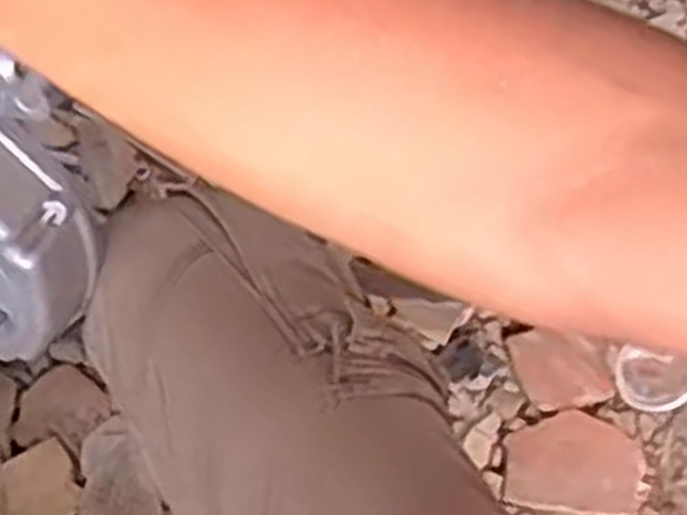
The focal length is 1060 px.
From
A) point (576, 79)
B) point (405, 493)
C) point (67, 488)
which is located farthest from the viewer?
point (67, 488)

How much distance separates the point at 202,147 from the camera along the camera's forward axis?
289mm

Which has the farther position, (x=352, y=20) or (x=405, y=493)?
(x=405, y=493)

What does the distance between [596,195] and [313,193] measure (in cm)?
7.3

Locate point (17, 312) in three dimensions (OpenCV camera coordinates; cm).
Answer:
(-18.3, 3.1, 57.8)

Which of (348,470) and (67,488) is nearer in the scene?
(348,470)

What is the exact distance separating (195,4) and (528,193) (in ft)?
0.314

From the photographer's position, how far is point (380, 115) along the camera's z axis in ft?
0.854

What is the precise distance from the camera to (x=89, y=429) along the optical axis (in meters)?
0.839

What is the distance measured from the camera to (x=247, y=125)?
0.277 m

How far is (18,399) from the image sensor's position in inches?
32.89

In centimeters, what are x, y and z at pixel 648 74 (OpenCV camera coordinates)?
(6.8, -4.2, 24.9)

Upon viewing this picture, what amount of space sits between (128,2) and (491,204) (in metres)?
0.109

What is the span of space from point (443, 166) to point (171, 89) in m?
0.077

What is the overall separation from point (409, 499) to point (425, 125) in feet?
1.128

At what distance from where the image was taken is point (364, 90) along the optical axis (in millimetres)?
260

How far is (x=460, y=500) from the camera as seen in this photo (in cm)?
56.6

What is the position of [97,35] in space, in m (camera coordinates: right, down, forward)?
(-0.067, -0.061, 0.285)

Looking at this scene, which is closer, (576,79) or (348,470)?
(576,79)

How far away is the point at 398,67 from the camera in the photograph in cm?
25.7

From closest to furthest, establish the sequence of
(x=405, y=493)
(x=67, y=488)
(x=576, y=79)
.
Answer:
1. (x=576, y=79)
2. (x=405, y=493)
3. (x=67, y=488)

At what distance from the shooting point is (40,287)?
560 mm
